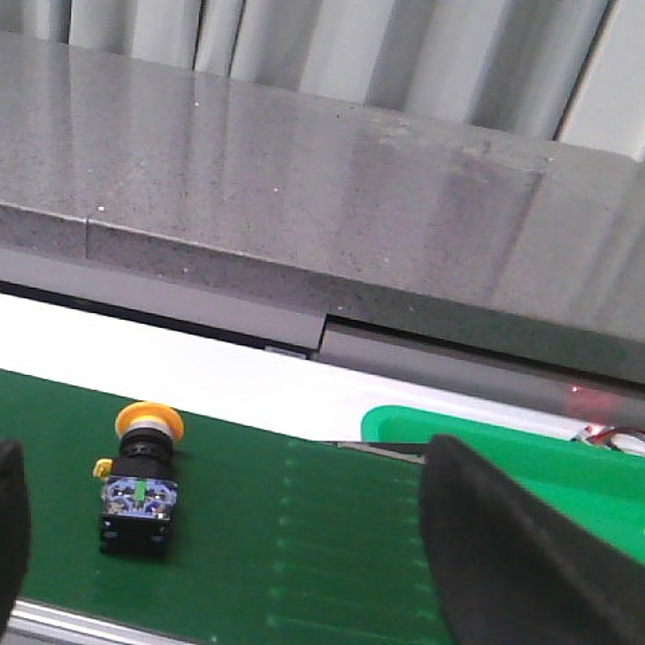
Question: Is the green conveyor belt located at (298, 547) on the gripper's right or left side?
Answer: right

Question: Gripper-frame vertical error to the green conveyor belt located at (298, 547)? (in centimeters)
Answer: down: 16.1

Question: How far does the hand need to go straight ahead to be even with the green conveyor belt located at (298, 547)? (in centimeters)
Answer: 17.3

